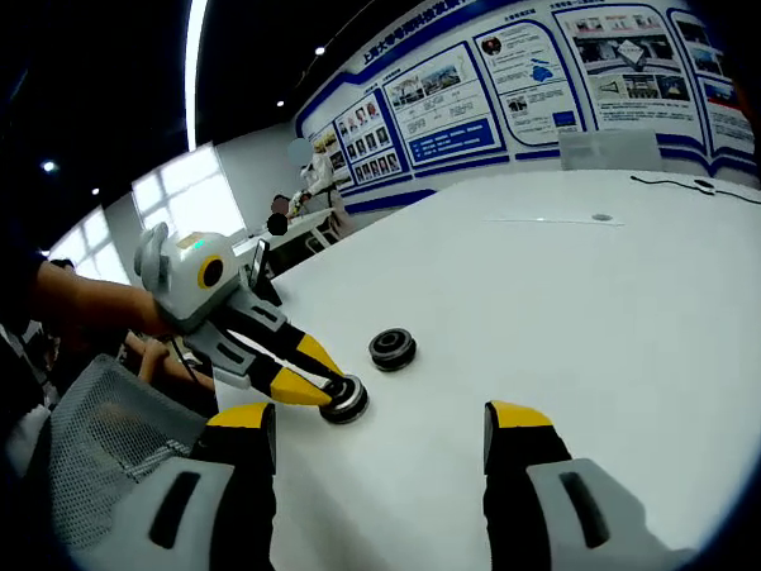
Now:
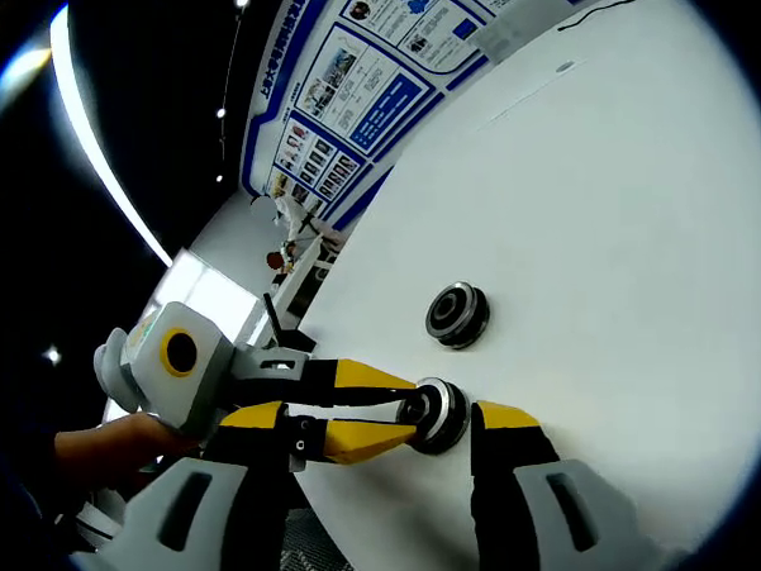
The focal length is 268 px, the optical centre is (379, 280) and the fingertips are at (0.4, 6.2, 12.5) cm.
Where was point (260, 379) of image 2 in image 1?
[247, 316]
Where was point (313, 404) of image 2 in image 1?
[272, 351]
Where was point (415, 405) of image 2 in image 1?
[336, 387]
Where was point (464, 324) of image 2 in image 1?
[392, 357]
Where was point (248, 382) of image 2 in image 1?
[237, 314]
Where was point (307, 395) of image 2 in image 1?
[271, 343]
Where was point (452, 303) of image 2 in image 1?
[394, 340]
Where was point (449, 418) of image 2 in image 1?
[351, 405]
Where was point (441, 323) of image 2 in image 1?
[379, 348]
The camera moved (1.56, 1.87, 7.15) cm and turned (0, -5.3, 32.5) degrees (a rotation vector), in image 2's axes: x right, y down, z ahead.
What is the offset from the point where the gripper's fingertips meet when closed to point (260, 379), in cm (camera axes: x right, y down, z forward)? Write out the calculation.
In image 1: (247, 316)
Lens distortion: too large to triangulate
Estimated depth ~ 15.0 cm
Right of the camera ~ -7.6 cm
Down from the camera ~ 6.3 cm
From the fingertips = (right, down, depth) - fingertips = (-7.6, 6.3, 15.0) - (0.4, 6.2, 12.5) = (-8.0, 0.1, 2.5) cm
If I closed now, would that point be between the fingertips? no
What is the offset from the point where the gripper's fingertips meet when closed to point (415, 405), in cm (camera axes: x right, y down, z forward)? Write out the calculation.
In image 1: (336, 387)
Lens distortion: small
Corrected for the turn = (336, 387) rotated by (0, 5.3, -32.5) degrees = (424, 387)
Shift in y = 387 - 405 = -18 px
Pixels from centre = 387 - 280 = 107 px
Depth = (focal length * move down - pixels from centre * move ahead) / shift = (268 * 1.87 - 107 * 7.15) / (-18) = (501.16 - 765.05) / (-18) = -263.89 / (-18) = 14.7 cm
Right of the camera ~ 2.2 cm
Down from the camera ~ 7.5 cm
From the fingertips = (right, down, depth) - fingertips = (2.2, 7.5, 14.7) - (0.4, 6.2, 12.5) = (1.8, 1.3, 2.2) cm
If I closed now, would that point be between the fingertips? no
